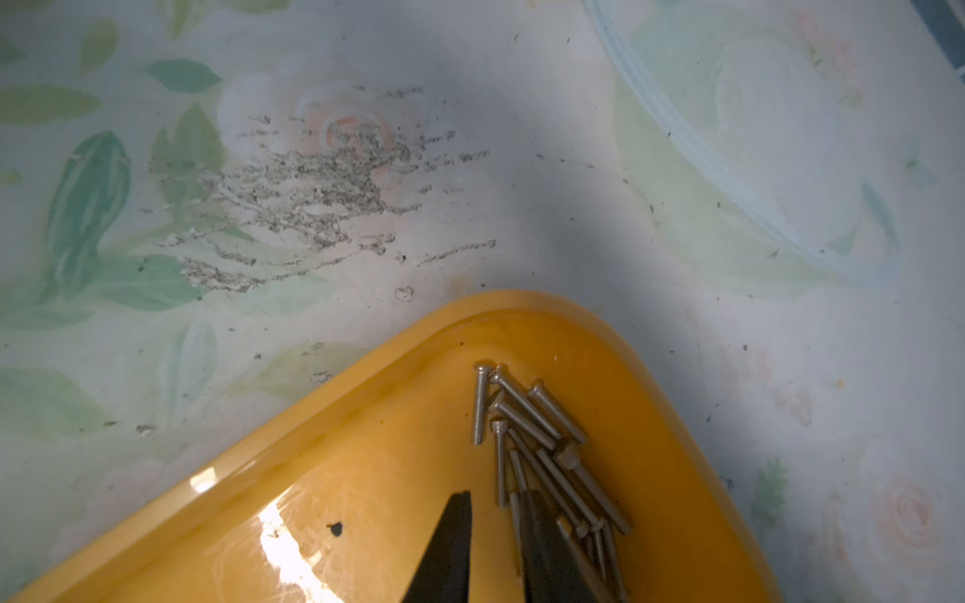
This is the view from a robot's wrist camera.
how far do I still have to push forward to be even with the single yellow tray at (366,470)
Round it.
About 4cm.

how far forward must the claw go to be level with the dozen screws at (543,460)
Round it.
About 5cm.

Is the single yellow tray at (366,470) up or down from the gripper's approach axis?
Down.

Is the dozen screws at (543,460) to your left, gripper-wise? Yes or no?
No.

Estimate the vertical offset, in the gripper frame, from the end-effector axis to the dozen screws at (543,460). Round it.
4cm down.

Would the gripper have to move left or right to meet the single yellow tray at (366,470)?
Left.

